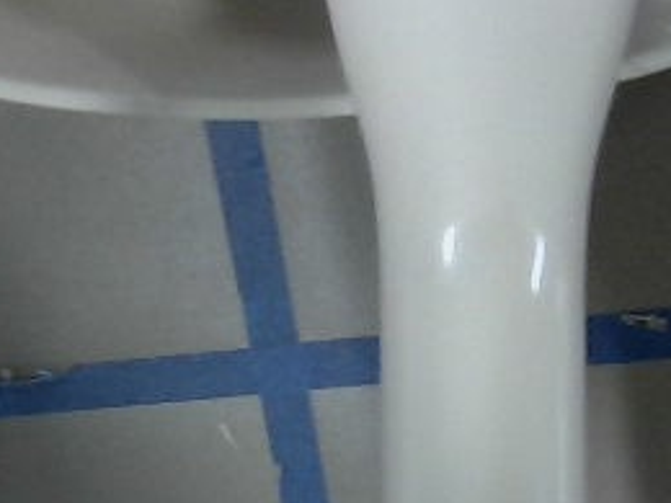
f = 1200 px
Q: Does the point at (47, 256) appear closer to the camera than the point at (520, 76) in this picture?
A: no
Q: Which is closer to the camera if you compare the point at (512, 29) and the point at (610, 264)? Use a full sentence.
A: The nearer to the camera, of the point at (512, 29) and the point at (610, 264), is the point at (512, 29).
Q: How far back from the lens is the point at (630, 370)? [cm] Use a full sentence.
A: The range from the camera to the point at (630, 370) is 22.0 cm.
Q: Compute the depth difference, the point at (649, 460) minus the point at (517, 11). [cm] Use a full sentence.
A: How much farther the point at (649, 460) is than the point at (517, 11) from the camera: 9.3 cm.
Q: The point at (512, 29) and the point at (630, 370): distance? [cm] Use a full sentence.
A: Measured in 3D, the distance from the point at (512, 29) to the point at (630, 370) is 10.6 cm.
